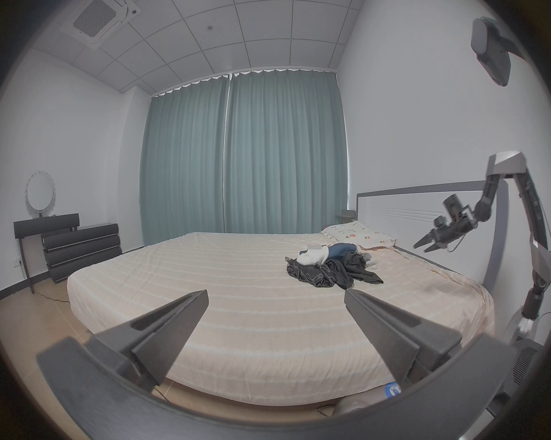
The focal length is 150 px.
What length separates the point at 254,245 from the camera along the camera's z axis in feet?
3.904

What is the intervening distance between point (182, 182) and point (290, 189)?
62.73 inches

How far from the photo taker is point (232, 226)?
203.0cm

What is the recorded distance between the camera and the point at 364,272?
1.966 feet

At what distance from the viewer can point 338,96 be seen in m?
1.735

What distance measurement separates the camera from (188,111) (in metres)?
1.852

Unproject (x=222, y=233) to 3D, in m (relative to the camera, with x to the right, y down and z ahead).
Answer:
(-0.608, 0.166, 1.683)

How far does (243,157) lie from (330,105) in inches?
59.18

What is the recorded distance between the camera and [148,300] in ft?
1.325

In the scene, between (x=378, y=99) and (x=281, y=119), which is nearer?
(x=378, y=99)

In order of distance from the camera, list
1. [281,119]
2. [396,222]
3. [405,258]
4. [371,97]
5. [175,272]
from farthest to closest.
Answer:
[281,119], [371,97], [396,222], [405,258], [175,272]

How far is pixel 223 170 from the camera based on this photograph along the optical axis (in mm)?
1941

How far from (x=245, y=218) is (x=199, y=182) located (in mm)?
859

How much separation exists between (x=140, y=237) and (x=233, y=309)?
2824 millimetres

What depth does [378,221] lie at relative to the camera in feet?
3.790

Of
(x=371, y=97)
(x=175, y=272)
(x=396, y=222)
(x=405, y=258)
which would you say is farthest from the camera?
(x=371, y=97)

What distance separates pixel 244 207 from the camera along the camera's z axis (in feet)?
6.538

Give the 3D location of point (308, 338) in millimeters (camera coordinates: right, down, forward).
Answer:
(88, 307, 316)

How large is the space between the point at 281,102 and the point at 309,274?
225.9 cm

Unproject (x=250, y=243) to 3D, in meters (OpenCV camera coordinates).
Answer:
(-0.210, 0.205, 1.289)

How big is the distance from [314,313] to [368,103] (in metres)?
1.832

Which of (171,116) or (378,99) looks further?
(171,116)

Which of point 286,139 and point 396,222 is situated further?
point 286,139
